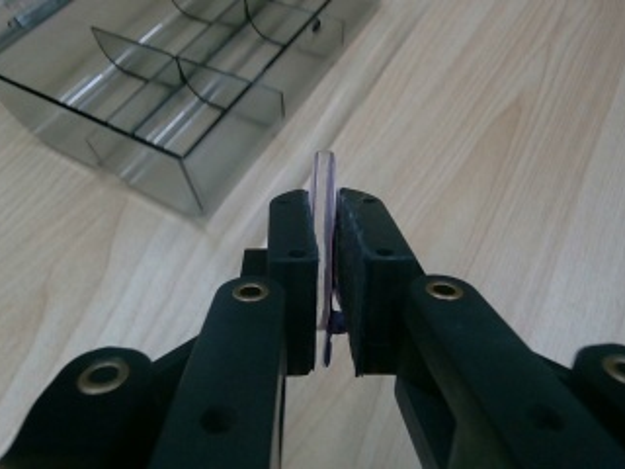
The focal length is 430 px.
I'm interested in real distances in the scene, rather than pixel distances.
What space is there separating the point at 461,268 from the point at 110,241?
14.8 centimetres

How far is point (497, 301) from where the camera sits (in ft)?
0.534

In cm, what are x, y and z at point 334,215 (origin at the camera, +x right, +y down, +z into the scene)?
(0.6, -0.5, 11.0)

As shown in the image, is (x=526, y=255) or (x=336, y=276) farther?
(x=526, y=255)

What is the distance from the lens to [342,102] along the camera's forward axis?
0.221 m

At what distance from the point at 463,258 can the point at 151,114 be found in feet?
0.553

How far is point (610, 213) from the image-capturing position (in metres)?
0.181

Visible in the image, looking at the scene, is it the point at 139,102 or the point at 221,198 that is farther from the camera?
the point at 139,102

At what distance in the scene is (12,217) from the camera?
0.623ft

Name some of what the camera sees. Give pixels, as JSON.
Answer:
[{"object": "thin clear disc", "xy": [325, 192]}]

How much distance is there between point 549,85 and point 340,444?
0.201 metres

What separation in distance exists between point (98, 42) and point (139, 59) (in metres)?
0.030

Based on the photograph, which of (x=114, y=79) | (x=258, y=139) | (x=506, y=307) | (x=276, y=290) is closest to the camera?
(x=276, y=290)

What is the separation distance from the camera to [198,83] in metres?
0.230

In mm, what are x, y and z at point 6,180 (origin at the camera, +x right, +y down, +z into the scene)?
(-151, -26, 201)

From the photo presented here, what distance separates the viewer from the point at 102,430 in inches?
1.99

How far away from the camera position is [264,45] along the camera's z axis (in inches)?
9.59

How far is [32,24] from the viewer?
0.640 ft
